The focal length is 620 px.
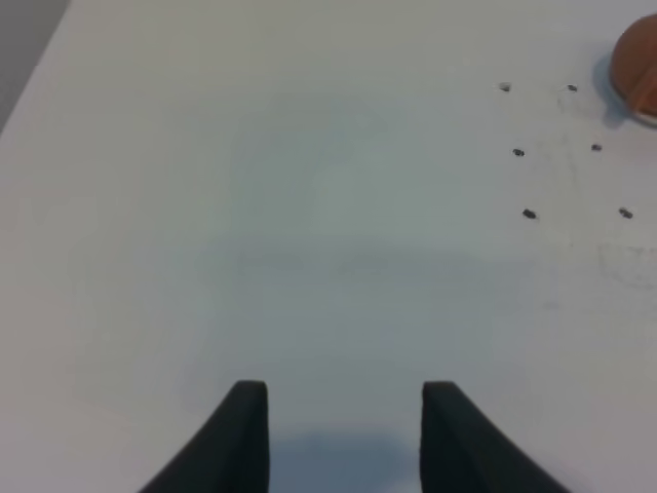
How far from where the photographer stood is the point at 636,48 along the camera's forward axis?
49.1cm

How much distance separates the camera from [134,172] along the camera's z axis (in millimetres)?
449

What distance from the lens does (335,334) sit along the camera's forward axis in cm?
37.4

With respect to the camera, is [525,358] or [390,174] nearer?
[525,358]

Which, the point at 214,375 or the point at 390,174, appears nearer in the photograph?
the point at 214,375

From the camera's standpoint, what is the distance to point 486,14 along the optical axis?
1.914 ft

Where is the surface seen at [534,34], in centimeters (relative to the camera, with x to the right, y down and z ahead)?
(18.6, -18.9, 56.8)

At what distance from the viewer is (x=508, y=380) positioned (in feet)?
1.187

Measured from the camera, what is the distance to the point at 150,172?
0.450m

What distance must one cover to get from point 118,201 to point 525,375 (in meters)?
0.286

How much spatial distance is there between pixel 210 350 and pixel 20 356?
0.349 ft

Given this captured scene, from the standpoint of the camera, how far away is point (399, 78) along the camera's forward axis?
0.527 m

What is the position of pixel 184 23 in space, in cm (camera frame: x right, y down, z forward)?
(-12.9, -19.7, 56.3)

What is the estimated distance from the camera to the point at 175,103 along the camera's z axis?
0.498 metres

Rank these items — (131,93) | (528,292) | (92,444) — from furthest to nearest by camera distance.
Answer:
(131,93) → (528,292) → (92,444)

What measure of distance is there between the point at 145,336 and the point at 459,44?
0.373 m

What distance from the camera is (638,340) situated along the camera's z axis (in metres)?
0.381

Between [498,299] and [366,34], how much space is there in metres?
0.287

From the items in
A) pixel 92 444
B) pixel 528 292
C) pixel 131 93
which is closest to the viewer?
pixel 92 444

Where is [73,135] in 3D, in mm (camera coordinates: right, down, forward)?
(-190, -81, 470)

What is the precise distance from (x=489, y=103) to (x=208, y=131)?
22.7 centimetres

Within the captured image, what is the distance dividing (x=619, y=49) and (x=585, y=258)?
198mm
